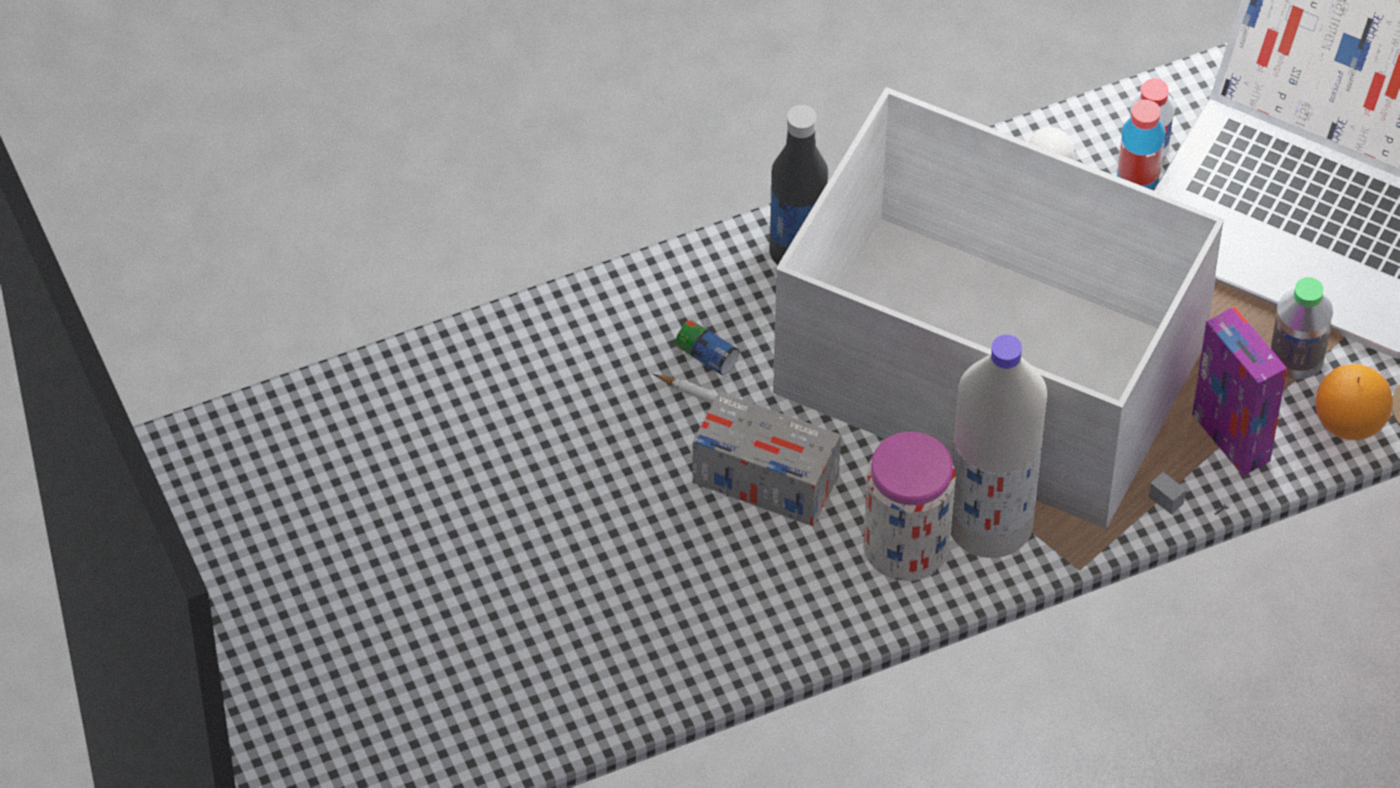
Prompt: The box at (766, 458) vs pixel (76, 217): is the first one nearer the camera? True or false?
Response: True.

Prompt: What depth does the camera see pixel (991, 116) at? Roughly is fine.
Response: Roughly 6.6 m from the viewpoint.

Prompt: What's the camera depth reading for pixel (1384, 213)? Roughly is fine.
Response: About 5.3 m.

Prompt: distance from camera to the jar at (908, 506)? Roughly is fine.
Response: About 5.0 m from the camera.

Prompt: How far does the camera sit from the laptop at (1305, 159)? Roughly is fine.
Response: Approximately 5.4 m.

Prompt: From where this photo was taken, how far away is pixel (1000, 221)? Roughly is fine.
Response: 5.3 m, roughly.

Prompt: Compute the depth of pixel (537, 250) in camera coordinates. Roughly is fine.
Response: About 6.5 m.

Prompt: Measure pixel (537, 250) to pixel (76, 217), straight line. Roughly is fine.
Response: I'd say 0.6 m.

